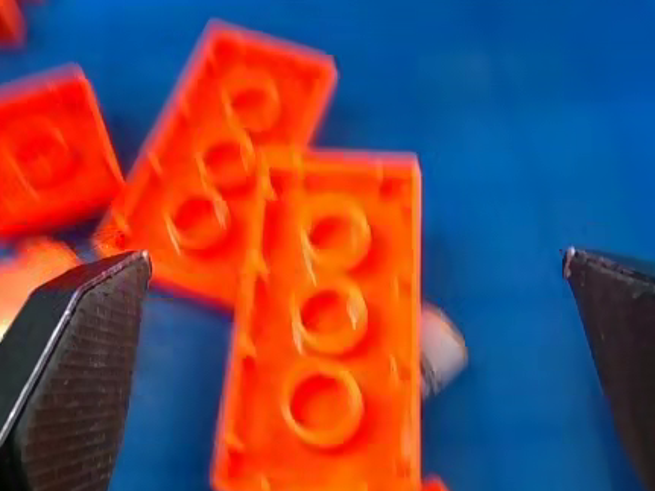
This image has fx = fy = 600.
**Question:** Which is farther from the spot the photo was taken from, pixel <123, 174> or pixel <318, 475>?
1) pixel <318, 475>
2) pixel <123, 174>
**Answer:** 2

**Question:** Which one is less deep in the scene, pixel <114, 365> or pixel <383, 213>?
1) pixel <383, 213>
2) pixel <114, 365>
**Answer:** 2

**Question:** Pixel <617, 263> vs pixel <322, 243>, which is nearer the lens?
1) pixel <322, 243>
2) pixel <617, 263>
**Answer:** 2

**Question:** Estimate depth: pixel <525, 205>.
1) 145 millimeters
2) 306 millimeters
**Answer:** 1

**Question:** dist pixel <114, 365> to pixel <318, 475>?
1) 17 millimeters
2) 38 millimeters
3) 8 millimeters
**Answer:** 2

